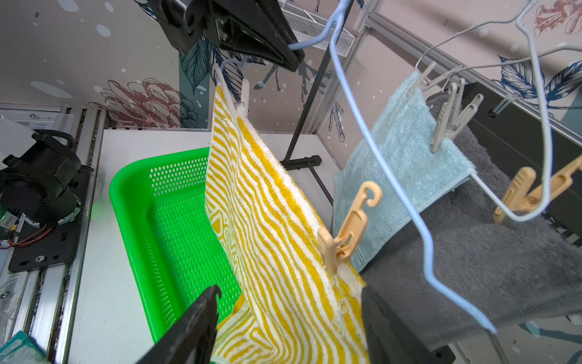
what sideways move puts the gripper in line with the tan clothespin located at 341,233? (in cm)
right: 3.5 cm
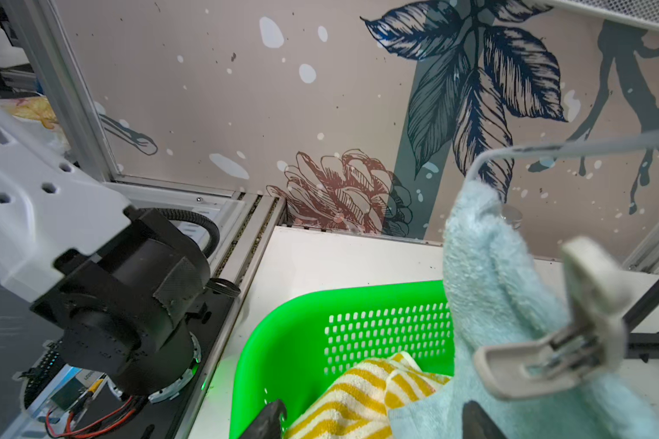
what sideways move puts the gripper in line with the blue towel located at 497,308? (in cm)
right: 5.1 cm
